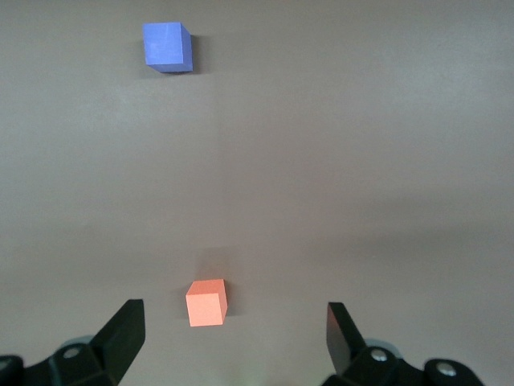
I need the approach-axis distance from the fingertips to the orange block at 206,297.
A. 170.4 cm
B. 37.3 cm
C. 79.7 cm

B

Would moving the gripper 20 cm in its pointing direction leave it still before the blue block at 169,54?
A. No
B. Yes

B

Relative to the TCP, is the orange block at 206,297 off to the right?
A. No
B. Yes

A

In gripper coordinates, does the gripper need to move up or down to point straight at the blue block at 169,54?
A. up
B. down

A

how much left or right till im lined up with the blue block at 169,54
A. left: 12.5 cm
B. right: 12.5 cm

A

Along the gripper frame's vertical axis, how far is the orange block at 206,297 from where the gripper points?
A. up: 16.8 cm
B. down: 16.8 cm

B

